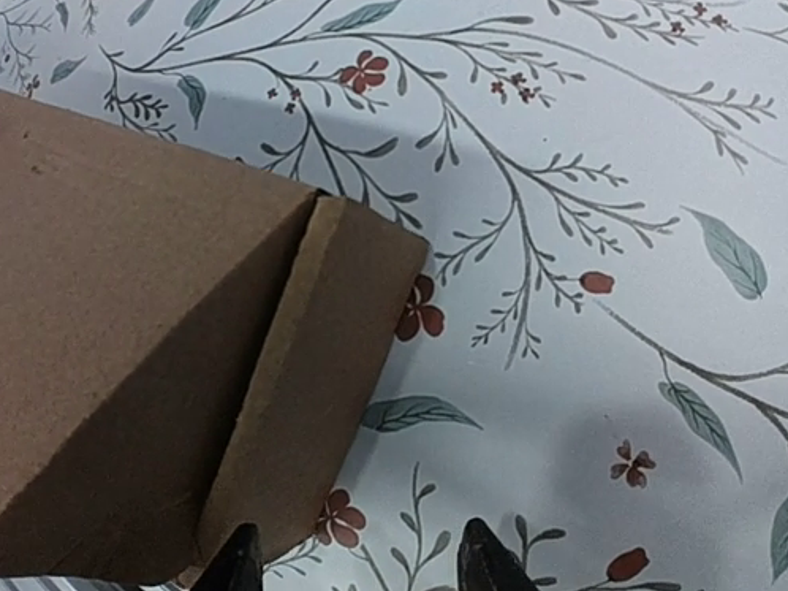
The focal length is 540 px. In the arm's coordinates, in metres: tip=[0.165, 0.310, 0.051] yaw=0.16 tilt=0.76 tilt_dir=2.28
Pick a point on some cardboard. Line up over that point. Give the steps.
Cardboard: pixel (119, 335)
Where the gripper would land: (430, 498)
Offset right in the image ≈ -0.028 m
Offset up in the image ≈ 0.040 m
Image right, in the arm's axes = (cos(yaw), sin(yaw)) = (cos(0.16), sin(0.16)) = (0.987, 0.159)
Image up, in the arm's axes = (-sin(yaw), cos(yaw)) = (-0.159, 0.987)
Move = offset right × image right + offset up × image up = -0.028 × (0.987, 0.159) + 0.040 × (-0.159, 0.987) = (-0.034, 0.035) m
Goal = tip + move = (0.165, 0.310) + (-0.034, 0.035) = (0.131, 0.345) m
Distance to move = √((-0.034)² + 0.035²) = 0.049 m
Lined up before the move (within 0.02 m)? 0.049 ≥ 0.02, so no
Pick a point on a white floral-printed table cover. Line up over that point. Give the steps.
White floral-printed table cover: pixel (591, 87)
Where the gripper would land: (430, 498)
Offset right in the image ≈ 0.050 m
Offset up in the image ≈ 0.103 m
Image right, in the arm's axes = (cos(yaw), sin(yaw)) = (cos(0.16), sin(0.16)) = (0.987, 0.159)
Image up, in the arm's axes = (-sin(yaw), cos(yaw)) = (-0.159, 0.987)
Move = offset right × image right + offset up × image up = 0.050 × (0.987, 0.159) + 0.103 × (-0.159, 0.987) = (0.033, 0.110) m
Goal = tip + move = (0.165, 0.310) + (0.033, 0.110) = (0.198, 0.420) m
Distance to move = √(0.033² + 0.110²) = 0.115 m
Lined up before the move (within 0.02 m)? 0.115 ≥ 0.02, so no
